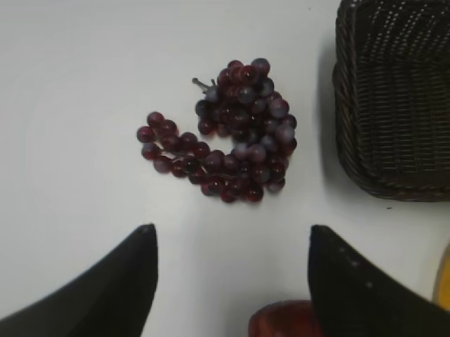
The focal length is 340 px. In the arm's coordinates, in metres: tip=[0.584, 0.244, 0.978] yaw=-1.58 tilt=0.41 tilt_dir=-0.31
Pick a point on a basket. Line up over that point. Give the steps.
Basket: at (391, 74)
Going straight down, the gripper lands at: (202, 200)
Error right in the image ~ 0.187 m
Error up in the image ~ 0.126 m
Image right, in the arm's axes = (cos(yaw), sin(yaw)) = (cos(-1.58), sin(-1.58)) = (-0.009, -1.000)
Image up, in the arm's axes = (-sin(yaw), cos(yaw)) = (1.000, -0.009)
Move = error right * image right + error up * image up = 0.187 * (-0.009, -1.000) + 0.126 * (1.000, -0.009) = (0.124, -0.188) m
Target = tip + move = (0.584, 0.244) + (0.124, -0.188) = (0.708, 0.056) m
Length of the move = sqrt(0.124**2 + (-0.188)**2) = 0.225 m
Lined up before moving (within 0.02 m)? 0.225 >= 0.02, so no
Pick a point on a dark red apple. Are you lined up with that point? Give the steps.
Dark red apple: at (290, 319)
Going straight down, the gripper lands at: (202, 200)
Error right in the image ~ 0.067 m
Error up in the image ~ -0.088 m
Image right, in the arm's axes = (cos(yaw), sin(yaw)) = (cos(-1.58), sin(-1.58)) = (-0.009, -1.000)
Image up, in the arm's axes = (-sin(yaw), cos(yaw)) = (1.000, -0.009)
Move = error right * image right + error up * image up = 0.067 * (-0.009, -1.000) + (-0.088) * (1.000, -0.009) = (-0.089, -0.066) m
Target = tip + move = (0.584, 0.244) + (-0.089, -0.066) = (0.495, 0.178) m
Length of the move = sqrt((-0.089)**2 + (-0.066)**2) = 0.111 m
Lined up (within 0.02 m)? 0.111 >= 0.02, so no
